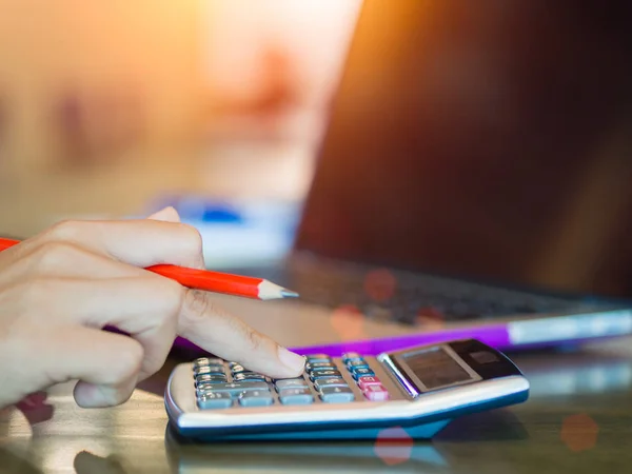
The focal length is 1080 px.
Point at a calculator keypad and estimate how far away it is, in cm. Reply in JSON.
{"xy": [285, 391], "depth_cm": 40.9}
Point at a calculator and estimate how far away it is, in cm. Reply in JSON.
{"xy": [344, 393], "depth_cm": 40.6}
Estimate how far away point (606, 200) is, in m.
0.623
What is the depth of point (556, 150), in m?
0.652
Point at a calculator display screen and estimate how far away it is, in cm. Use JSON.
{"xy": [436, 368], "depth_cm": 43.8}
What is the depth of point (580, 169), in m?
0.638
